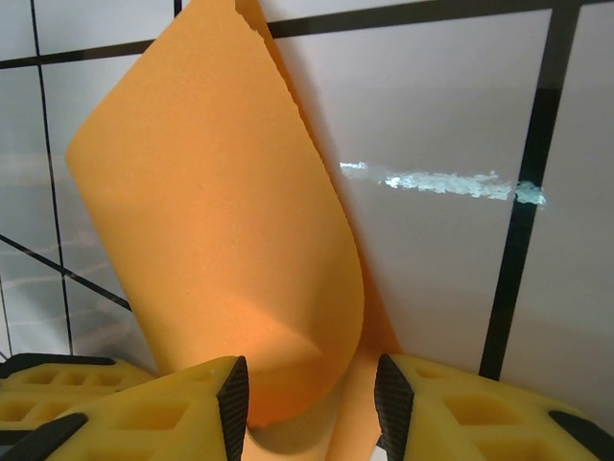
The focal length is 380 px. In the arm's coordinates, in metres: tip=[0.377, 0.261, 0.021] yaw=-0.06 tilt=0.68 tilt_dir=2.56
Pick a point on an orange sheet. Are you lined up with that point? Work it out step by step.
Orange sheet: at (222, 260)
Spot straight below the gripper: (335, 359)
Gap right in the image ≈ -0.038 m
Gap up in the image ≈ 0.024 m
Image right, in the arm's axes = (cos(yaw), sin(yaw)) = (cos(-0.06), sin(-0.06)) = (0.998, -0.060)
Image up, in the arm's axes = (-sin(yaw), cos(yaw)) = (0.060, 0.998)
Move = gap right * image right + gap up * image up = -0.038 * (0.998, -0.060) + 0.024 * (0.060, 0.998) = (-0.036, 0.026) m
New position = tip + move = (0.377, 0.261) + (-0.036, 0.026) = (0.341, 0.287) m
Distance to move = sqrt((-0.036)^2 + 0.026^2) = 0.044 m
Lined up (within 0.02 m)? 0.044 >= 0.02, so no
